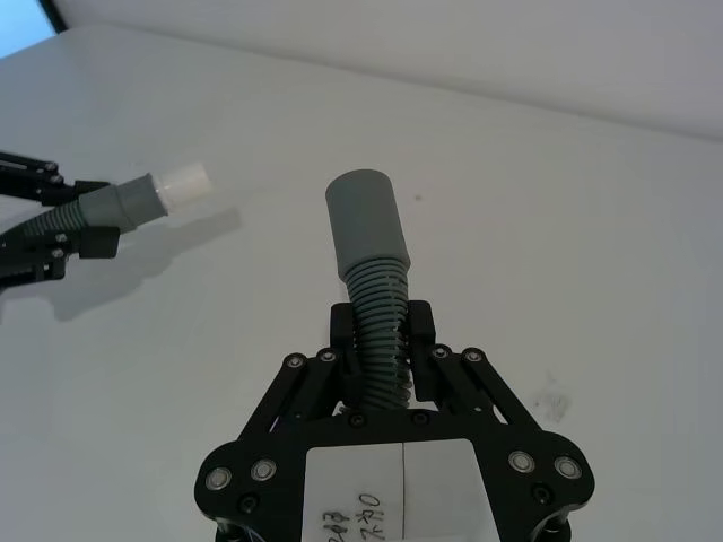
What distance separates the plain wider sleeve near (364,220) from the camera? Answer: 6.9 in.
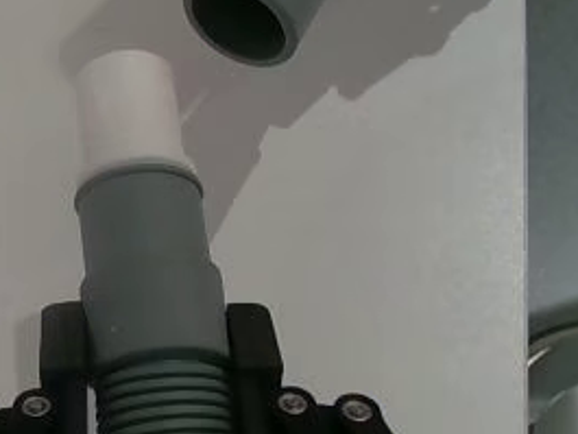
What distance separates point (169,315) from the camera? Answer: 5.7 in.
